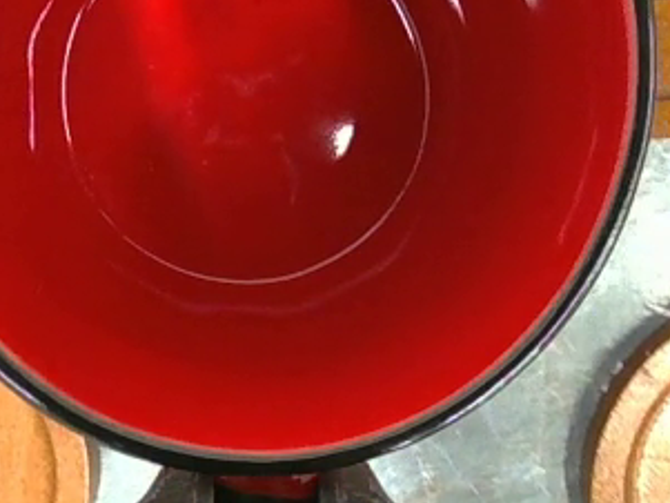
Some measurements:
### Tell which is farther away: pixel [192, 272] or pixel [586, 430].
Options: pixel [586, 430] | pixel [192, 272]
pixel [586, 430]

### I want to know how far pixel [608, 105] is from the camera.
Options: 196mm | 110mm
110mm

### Estimate how far from the lens pixel [201, 406] is.
Options: 70mm | 115mm
115mm

### Pixel [379, 7] — depth?
Options: 140mm | 298mm
140mm

### Give the depth of pixel [230, 326] relative to the camera.
Options: 42mm | 75mm | 135mm | 241mm
135mm

